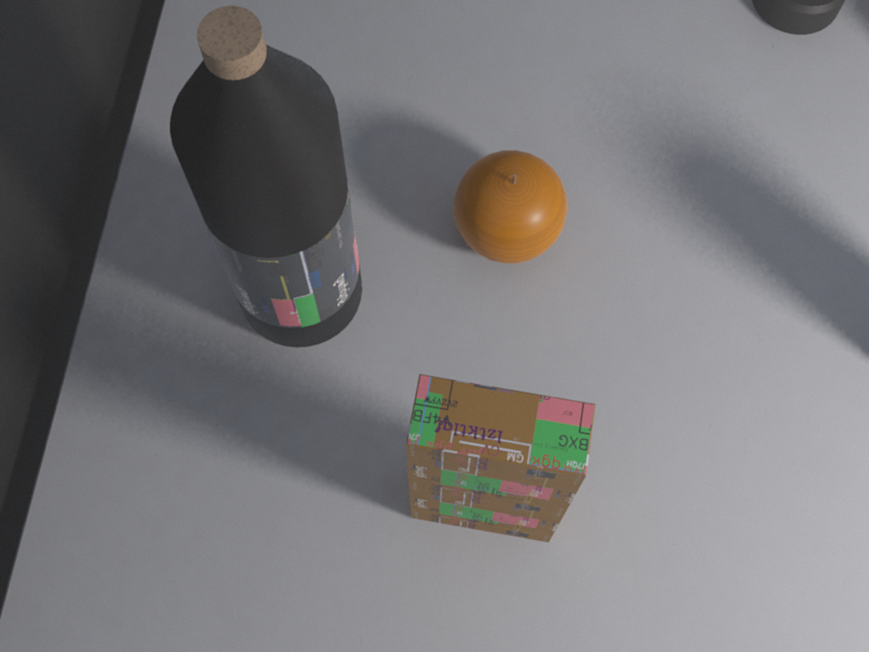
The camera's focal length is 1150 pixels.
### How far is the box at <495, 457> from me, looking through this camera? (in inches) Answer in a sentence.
It's roughly 22.8 inches from the lens.

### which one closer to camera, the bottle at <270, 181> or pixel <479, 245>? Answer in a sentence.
The bottle at <270, 181> is closest.

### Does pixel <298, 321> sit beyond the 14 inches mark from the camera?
Yes.

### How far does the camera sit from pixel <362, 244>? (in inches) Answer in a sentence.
It's about 32.8 inches away.

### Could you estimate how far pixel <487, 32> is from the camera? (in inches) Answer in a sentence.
It's 35.3 inches away.

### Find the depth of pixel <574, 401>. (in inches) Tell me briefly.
Somewhere near 23.2 inches.

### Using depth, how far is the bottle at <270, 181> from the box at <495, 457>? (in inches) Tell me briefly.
Roughly 7.1 inches.

